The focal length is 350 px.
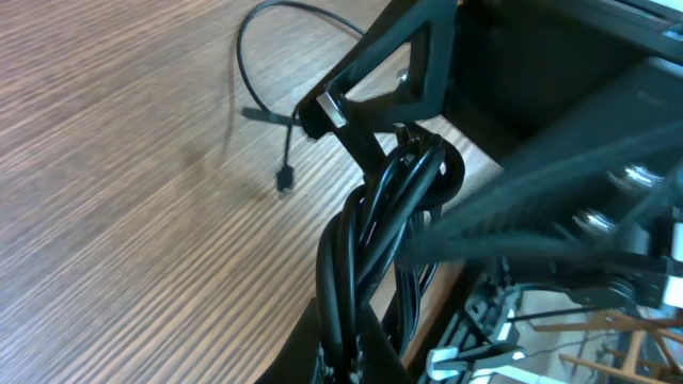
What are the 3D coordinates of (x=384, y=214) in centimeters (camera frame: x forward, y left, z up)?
(10.0, -1.2, -0.6)

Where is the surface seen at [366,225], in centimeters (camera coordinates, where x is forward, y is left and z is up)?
(9.7, -0.7, -0.9)

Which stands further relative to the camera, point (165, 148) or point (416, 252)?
point (165, 148)

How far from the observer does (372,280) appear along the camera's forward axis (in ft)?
0.293

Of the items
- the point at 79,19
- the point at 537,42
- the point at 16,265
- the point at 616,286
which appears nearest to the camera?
the point at 537,42

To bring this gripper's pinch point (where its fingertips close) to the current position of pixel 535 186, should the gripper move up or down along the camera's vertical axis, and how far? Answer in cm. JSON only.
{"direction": "up", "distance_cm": 3.5}

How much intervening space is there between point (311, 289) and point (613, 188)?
0.740 feet

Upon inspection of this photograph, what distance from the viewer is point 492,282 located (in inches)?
14.67

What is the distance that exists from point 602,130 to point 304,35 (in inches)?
10.68

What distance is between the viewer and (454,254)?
106 millimetres

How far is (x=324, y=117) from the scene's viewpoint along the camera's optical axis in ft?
0.464

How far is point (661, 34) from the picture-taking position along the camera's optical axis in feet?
0.298

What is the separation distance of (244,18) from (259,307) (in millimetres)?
227

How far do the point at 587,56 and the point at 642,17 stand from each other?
1.5 centimetres

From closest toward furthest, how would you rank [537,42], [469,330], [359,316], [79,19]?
1. [359,316]
2. [537,42]
3. [79,19]
4. [469,330]

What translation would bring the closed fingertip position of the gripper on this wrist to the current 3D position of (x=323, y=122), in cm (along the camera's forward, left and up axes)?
(4.7, 0.7, 6.3)

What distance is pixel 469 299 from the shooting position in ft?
1.157

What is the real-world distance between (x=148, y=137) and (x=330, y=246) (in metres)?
0.194

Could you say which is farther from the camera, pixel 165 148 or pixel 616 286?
pixel 616 286

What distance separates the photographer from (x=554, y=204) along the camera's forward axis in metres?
0.114

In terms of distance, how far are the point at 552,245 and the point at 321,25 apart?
0.914 ft

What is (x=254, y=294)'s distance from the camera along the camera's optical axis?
25.8 centimetres

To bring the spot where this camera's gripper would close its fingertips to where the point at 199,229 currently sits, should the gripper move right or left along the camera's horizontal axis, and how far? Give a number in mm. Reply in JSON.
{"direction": "left", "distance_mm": 99}

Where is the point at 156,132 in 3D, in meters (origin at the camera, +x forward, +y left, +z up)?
(0.232, 0.126, 0.041)

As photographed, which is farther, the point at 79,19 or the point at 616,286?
the point at 616,286

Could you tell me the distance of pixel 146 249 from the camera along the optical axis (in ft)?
0.731

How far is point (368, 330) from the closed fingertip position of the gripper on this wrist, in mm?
24
